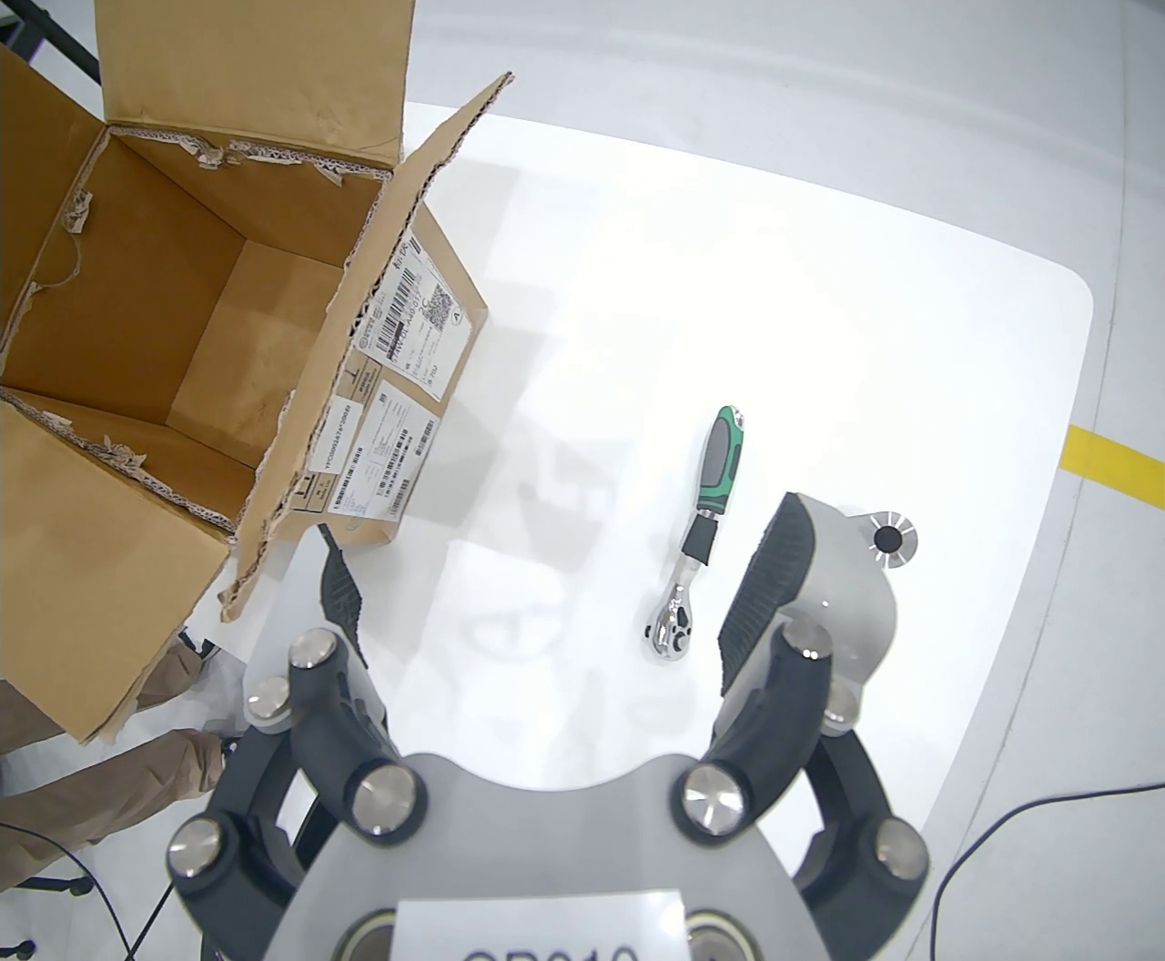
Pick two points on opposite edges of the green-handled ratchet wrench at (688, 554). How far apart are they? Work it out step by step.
Physical span ≈ 20.2 cm
Edges: (660, 658), (730, 406)
Span in pixels = √((730 - 660)² + (658 - 406)²) = 262 px
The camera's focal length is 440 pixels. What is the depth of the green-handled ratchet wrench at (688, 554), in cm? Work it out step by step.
Distance from the camera = focal length · physical span / span in pixels = 440 · 20.2 / 262 = 33.9 cm
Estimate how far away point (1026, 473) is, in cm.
32.5
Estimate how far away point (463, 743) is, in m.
0.36
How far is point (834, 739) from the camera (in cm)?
8.0
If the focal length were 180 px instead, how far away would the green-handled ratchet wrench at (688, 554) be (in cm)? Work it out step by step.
Distance from the camera = focal length · physical span / span in pixels = 180 · 20.2 / 262 = 13.9 cm
